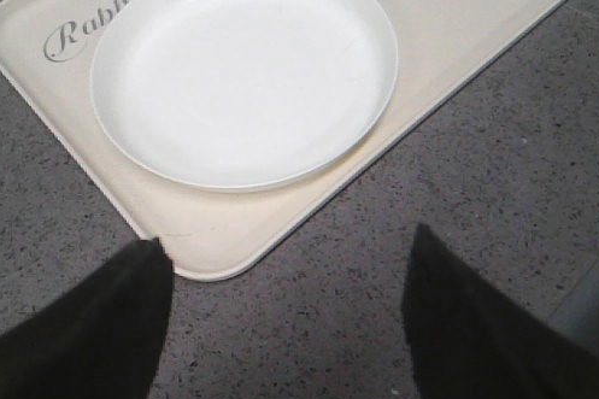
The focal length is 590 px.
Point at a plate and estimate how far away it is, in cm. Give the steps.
Pixel: (247, 68)
Opposite edges: (92, 72), (395, 72)
Span in pixels = 395 − 92 = 303 px
Physical span ≈ 18.1 cm
Depth = focal length × physical span / span in pixels = 590 × 18.1 / 303 = 35.2 cm
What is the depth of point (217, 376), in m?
0.272
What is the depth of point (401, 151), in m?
0.332
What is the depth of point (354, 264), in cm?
29.6
